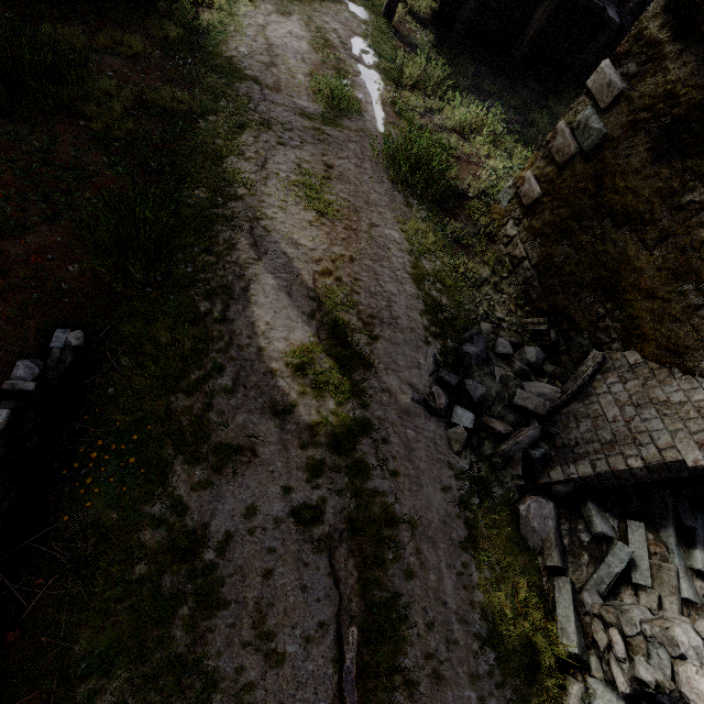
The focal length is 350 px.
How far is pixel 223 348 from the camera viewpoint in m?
4.37

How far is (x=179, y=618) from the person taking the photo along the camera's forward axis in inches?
119

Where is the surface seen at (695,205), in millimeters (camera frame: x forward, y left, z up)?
(4262, -4162, 1778)

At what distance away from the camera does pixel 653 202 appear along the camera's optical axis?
15.3 ft

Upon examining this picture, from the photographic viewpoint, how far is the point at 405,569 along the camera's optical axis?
12.2ft

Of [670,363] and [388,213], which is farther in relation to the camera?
[388,213]

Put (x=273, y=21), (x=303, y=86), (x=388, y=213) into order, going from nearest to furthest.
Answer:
(x=388, y=213)
(x=303, y=86)
(x=273, y=21)

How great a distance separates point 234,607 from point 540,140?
1453cm

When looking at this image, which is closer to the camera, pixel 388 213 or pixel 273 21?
pixel 388 213

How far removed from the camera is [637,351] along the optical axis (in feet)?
16.0

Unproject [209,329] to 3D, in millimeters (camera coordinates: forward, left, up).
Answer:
(4473, 1810, 287)

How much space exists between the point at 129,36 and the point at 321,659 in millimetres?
10904

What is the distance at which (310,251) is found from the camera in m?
5.67

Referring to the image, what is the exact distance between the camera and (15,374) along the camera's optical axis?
10.6 ft

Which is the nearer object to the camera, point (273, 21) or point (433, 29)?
point (273, 21)

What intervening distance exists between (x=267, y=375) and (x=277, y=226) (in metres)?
2.73

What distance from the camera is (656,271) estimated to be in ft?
15.3

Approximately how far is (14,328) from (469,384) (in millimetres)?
5625

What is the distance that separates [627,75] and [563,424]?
5032 mm

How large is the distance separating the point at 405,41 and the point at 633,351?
42.4ft

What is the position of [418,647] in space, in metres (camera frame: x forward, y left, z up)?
(3.41, -0.65, -2.86)

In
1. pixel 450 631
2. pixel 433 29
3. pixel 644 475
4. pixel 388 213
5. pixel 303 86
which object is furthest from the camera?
pixel 433 29

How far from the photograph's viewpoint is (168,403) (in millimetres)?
3941
